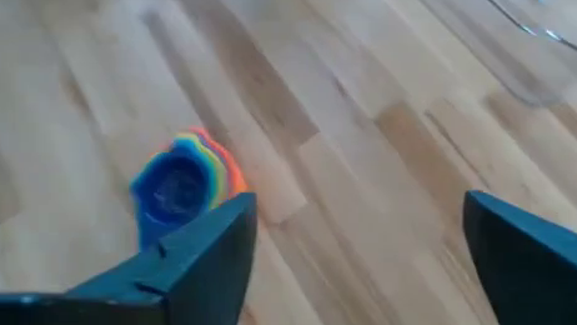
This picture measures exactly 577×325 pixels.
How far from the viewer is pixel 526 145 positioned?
0.335m

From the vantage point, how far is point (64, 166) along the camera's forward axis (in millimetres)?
414

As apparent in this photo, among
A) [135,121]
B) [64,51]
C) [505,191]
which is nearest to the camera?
[505,191]

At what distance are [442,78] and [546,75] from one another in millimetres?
94

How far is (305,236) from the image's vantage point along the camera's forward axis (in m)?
0.351

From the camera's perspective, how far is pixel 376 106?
1.222ft

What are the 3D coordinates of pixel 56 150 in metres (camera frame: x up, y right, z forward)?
(0.012, -0.228, 0.422)

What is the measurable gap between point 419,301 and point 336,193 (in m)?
0.110

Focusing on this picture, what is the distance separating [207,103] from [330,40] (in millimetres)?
137

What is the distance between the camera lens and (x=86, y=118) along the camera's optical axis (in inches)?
16.80

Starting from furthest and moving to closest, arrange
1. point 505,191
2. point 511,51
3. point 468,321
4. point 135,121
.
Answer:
point 135,121
point 511,51
point 505,191
point 468,321

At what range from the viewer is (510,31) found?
1.208 ft

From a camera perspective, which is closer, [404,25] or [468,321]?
[468,321]

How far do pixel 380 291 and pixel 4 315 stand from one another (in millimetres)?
318

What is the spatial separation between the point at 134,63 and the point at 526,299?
436 mm

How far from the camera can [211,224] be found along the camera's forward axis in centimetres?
8.5

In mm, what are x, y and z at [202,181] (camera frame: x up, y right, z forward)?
(-14, -62, 309)

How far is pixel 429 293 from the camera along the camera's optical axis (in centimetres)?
31.9

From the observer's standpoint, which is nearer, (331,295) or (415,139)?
(331,295)

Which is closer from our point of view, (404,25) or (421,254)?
(421,254)

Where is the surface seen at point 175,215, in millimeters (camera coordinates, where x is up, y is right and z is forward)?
(-39, -82, 310)

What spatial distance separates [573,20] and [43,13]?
571 millimetres

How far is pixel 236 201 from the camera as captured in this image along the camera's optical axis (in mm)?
99
